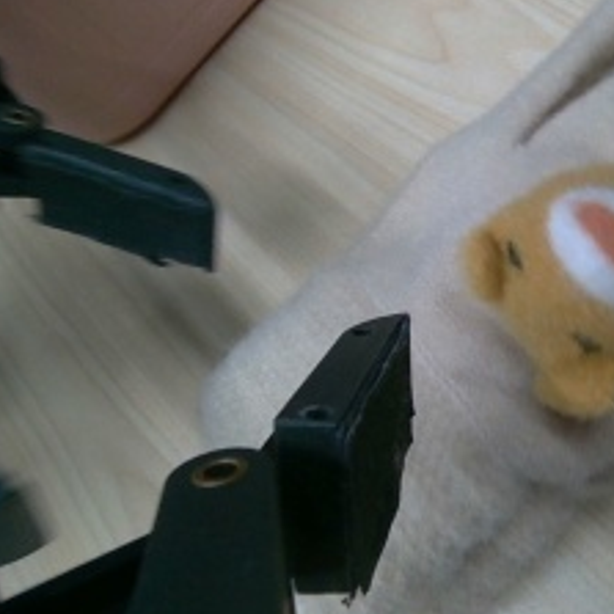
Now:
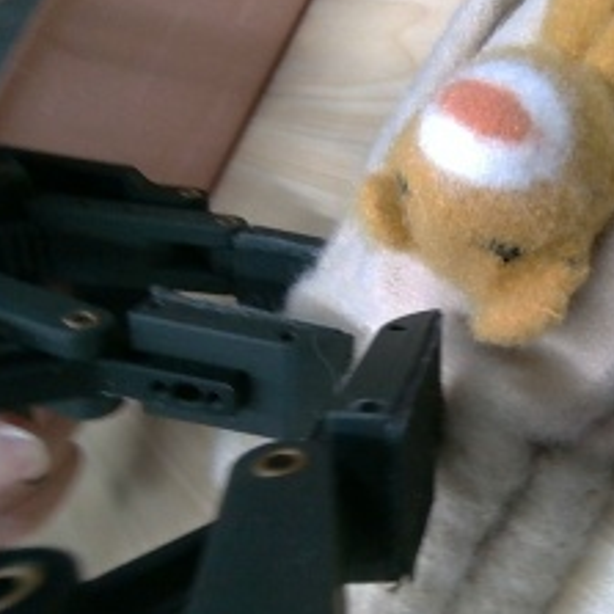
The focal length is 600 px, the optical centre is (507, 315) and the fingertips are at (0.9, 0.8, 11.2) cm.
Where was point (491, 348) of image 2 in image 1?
[546, 410]
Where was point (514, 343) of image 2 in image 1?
[574, 417]
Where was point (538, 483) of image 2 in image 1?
[520, 508]
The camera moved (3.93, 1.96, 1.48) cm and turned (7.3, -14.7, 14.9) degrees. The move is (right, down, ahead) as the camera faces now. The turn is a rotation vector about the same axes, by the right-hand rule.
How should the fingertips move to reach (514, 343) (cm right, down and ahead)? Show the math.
In image 1: (574, 417)
Lens distortion: small
With the camera's turn undone = (574, 417) rotated by (-7.3, 14.7, -14.9) degrees = (779, 463)
Parallax in x = 779 − 514 = 265 px
Pixels from centre = 779 − 507 = 272 px
Depth = (focal length × move right − pixels from centre × move ahead) / parallax = (600 × 3.93 − 272 × 1.48) / 265 = (2358 − 402.56) / 265 = 1955.44 / 265 = 7.4 cm
Right of the camera = (x − centre x) × depth / focal length = (514 − 507) × 7.4 / 600 = 0.1 cm
Down from the camera = (y − centre y) × depth / focal length = (343 − 315) × 7.4 / 600 = 0.3 cm
From the fingertips = (right, down, depth) − fingertips = (0.1, 0.3, 7.4) − (0.9, 0.8, 11.2) = (-0.8, -0.5, -3.8) cm
If I closed now, would that point be between the fingertips? maybe
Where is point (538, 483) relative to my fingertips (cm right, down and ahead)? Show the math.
In image 1: (520, 508)
Lens distortion: small
With the camera's turn undone = (520, 508) rotated by (-7.3, 14.7, -14.9) degrees = (748, 576)
Parallax in x = 748 − 538 = 210 px
Pixels from centre = 748 − 507 = 241 px
Depth = (focal length × move right − pixels from centre × move ahead) / parallax = (600 × 3.93 − 241 × 1.48) / 210 = (2358 − 356.68) / 210 = 2001.32 / 210 = 9.5 cm
Right of the camera = (x − centre x) × depth / focal length = (538 − 507) × 9.5 / 600 = 0.5 cm
Down from the camera = (y − centre y) × depth / focal length = (483 − 315) × 9.5 / 600 = 2.7 cm
From the fingertips = (right, down, depth) − fingertips = (0.5, 2.7, 9.5) − (0.9, 0.8, 11.2) = (-0.4, 1.9, -1.7) cm
If I closed now, would that point be between the fingertips? maybe
